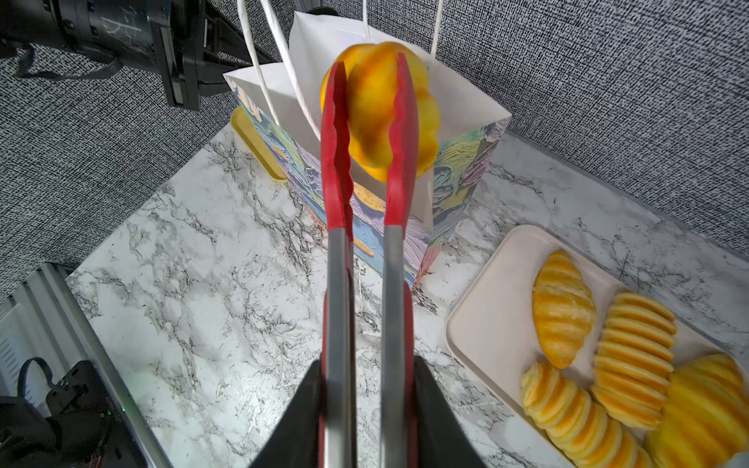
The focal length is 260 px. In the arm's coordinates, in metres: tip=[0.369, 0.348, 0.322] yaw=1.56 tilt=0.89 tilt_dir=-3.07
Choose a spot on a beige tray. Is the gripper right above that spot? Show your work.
Beige tray: at (492, 342)
Spot straight below the gripper: (366, 376)
Offset right in the picture ≈ 0.147 m
Offset up in the picture ≈ 0.023 m
Picture right, in the arm's axes = (cos(yaw), sin(yaw)) = (cos(1.56), sin(1.56)) = (0.011, 1.000)
Picture up, in the arm's axes = (-sin(yaw), cos(yaw)) = (-1.000, 0.011)
Move = offset right × picture right + offset up × picture up = 0.147 × (0.011, 1.000) + 0.023 × (-1.000, 0.011) = (-0.021, 0.147) m
Goal = tip + move = (0.369, 0.348) + (-0.021, 0.147) = (0.348, 0.495) m
Distance to move = √((-0.021)² + 0.147²) = 0.148 m
Lined up (within 0.02 m)? 0.148 ≥ 0.02, so no
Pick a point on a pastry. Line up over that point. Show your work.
Pastry: at (633, 367)
Spot straight below the gripper: (366, 376)
Offset right in the picture ≈ 0.284 m
Offset up in the picture ≈ -0.003 m
Picture right, in the arm's axes = (cos(yaw), sin(yaw)) = (cos(1.56), sin(1.56)) = (0.011, 1.000)
Picture up, in the arm's axes = (-sin(yaw), cos(yaw)) = (-1.000, 0.011)
Move = offset right × picture right + offset up × picture up = 0.284 × (0.011, 1.000) + (-0.003) × (-1.000, 0.011) = (0.006, 0.284) m
Goal = tip + move = (0.369, 0.348) + (0.006, 0.284) = (0.375, 0.632) m
Distance to move = √(0.006² + 0.284²) = 0.284 m
Lined up to begin with (within 0.02 m)? 0.284 ≥ 0.02, so no
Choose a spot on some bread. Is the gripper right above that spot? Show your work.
Bread: at (563, 296)
Spot straight below the gripper: (366, 376)
Offset right in the picture ≈ 0.225 m
Offset up in the picture ≈ 0.071 m
Picture right, in the arm's axes = (cos(yaw), sin(yaw)) = (cos(1.56), sin(1.56)) = (0.011, 1.000)
Picture up, in the arm's axes = (-sin(yaw), cos(yaw)) = (-1.000, 0.011)
Move = offset right × picture right + offset up × picture up = 0.225 × (0.011, 1.000) + 0.071 × (-1.000, 0.011) = (-0.069, 0.226) m
Goal = tip + move = (0.369, 0.348) + (-0.069, 0.226) = (0.300, 0.574) m
Distance to move = √((-0.069)² + 0.226²) = 0.236 m
Lined up (within 0.02 m)? 0.236 ≥ 0.02, so no
